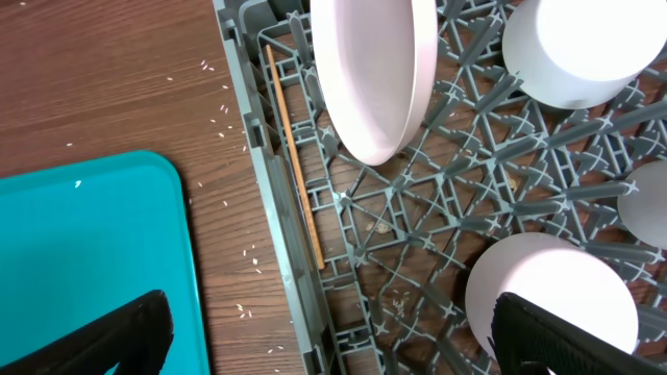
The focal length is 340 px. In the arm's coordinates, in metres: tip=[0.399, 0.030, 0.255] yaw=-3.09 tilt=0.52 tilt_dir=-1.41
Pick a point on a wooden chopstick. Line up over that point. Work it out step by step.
Wooden chopstick: pixel (300, 180)
Going straight down, the gripper lands at: (347, 244)
Error right in the picture: about -0.046 m
Error up in the picture: about 0.062 m
Picture right, in the arm's axes = (cos(yaw), sin(yaw)) = (cos(-3.09), sin(-3.09)) = (-0.999, -0.052)
Picture up, in the arm's axes = (-sin(yaw), cos(yaw)) = (0.052, -0.999)
Move = error right * picture right + error up * picture up = -0.046 * (-0.999, -0.052) + 0.062 * (0.052, -0.999) = (0.049, -0.060) m
Goal = tip + move = (0.399, 0.030) + (0.049, -0.060) = (0.448, -0.030) m
Distance to move = sqrt(0.049^2 + (-0.060)^2) = 0.077 m
Already lined up (within 0.02 m)? 0.077 >= 0.02, so no
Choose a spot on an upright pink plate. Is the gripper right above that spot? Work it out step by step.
Upright pink plate: pixel (372, 72)
Going straight down, the gripper lands at: (347, 244)
Error right in the picture: about 0.022 m
Error up in the picture: about 0.144 m
Picture right, in the arm's axes = (cos(yaw), sin(yaw)) = (cos(-3.09), sin(-3.09)) = (-0.999, -0.052)
Picture up, in the arm's axes = (-sin(yaw), cos(yaw)) = (0.052, -0.999)
Move = error right * picture right + error up * picture up = 0.022 * (-0.999, -0.052) + 0.144 * (0.052, -0.999) = (-0.014, -0.145) m
Goal = tip + move = (0.399, 0.030) + (-0.014, -0.145) = (0.385, -0.115) m
Distance to move = sqrt((-0.014)^2 + (-0.145)^2) = 0.146 m
Lined up (within 0.02 m)? 0.146 >= 0.02, so no
